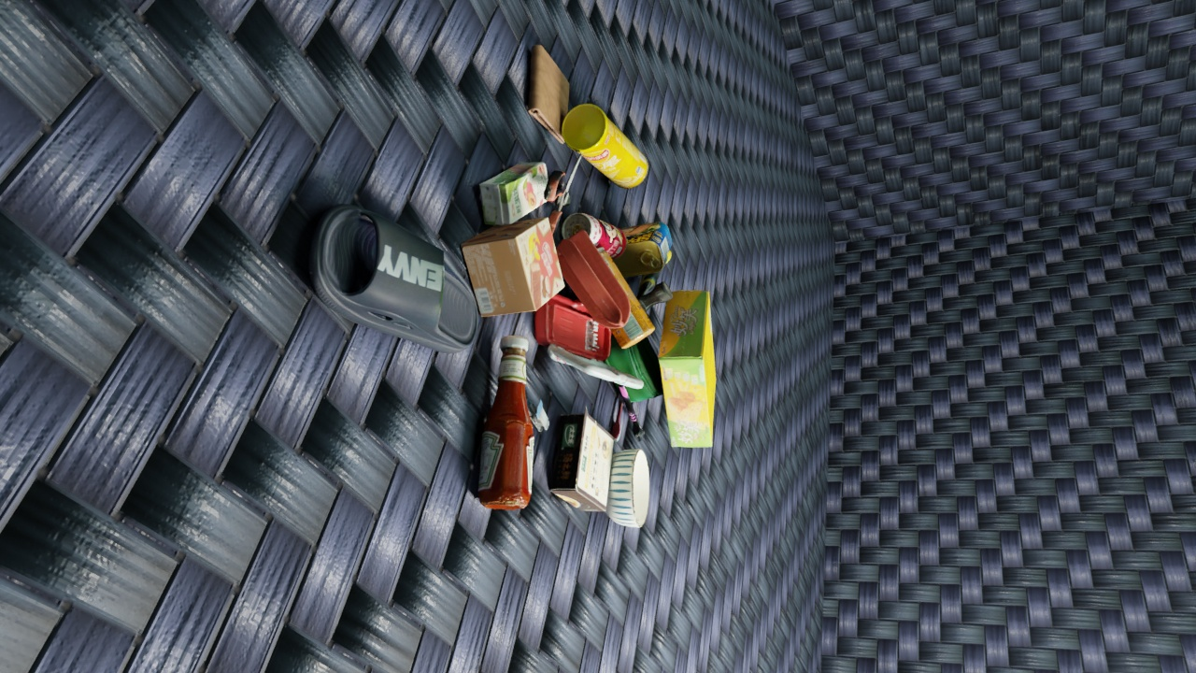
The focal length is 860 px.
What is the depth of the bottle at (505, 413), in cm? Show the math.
Edge pixels: (514, 335), (502, 510)
Actual size across the view ≈ 20.8 cm
Apparent size = √((514 - 502)² + (510 - 335)²) = 175 px
Depth = focal length · actual size / apparent size = 860 · 20.8 / 175 = 102.2 cm
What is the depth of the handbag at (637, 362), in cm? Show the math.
Edge pixels: (646, 337), (646, 400)
Actual size across the view ≈ 10.1 cm
Apparent size = 400 - 337 = 63 px
Depth = focal length · actual size / apparent size = 860 · 10.1 / 63 = 137.9 cm
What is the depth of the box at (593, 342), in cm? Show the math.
Edge pixels: (548, 302), (641, 388)
Actual size across the view ≈ 18.2 cm
Apparent size = √((641 - 548)² + (388 - 302)²) = 127 px
Depth = focal length · actual size / apparent size = 860 · 18.2 / 127 = 123.2 cm
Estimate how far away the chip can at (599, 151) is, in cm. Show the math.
Edge pixels: (568, 111), (640, 183)
Actual size across the view ≈ 15.9 cm
Apparent size = √((640 - 568)² + (183 - 111)²) = 102 px
Depth = focal length · actual size / apparent size = 860 · 15.9 / 102 = 134.1 cm
